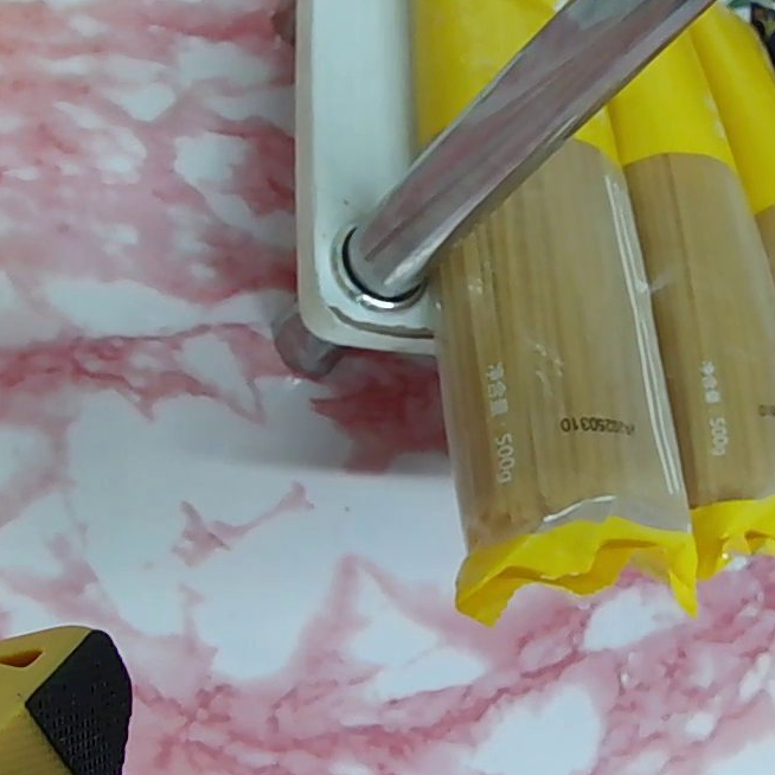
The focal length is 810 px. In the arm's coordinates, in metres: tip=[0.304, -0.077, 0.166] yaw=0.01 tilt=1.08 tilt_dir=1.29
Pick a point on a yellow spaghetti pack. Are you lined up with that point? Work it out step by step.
Yellow spaghetti pack: at (559, 421)
Spot straight below the gripper: (173, 680)
Gap right in the picture ≈ 0.074 m
Gap up in the picture ≈ 0.068 m
Picture right, in the arm's axes = (cos(yaw), sin(yaw)) = (cos(0.01), sin(0.01)) = (1.000, 0.010)
Picture up, in the arm's axes = (-sin(yaw), cos(yaw)) = (-0.010, 1.000)
Move = gap right × picture right + gap up × picture up = 0.074 × (1.000, 0.010) + 0.068 × (-0.010, 1.000) = (0.073, 0.069) m
New position = tip + move = (0.304, -0.077) + (0.073, 0.069) = (0.377, -0.008) m
Length of the move = √(0.073² + 0.069²) = 0.100 m
Lined up (within 0.02 m)? 0.100 ≥ 0.02, so no
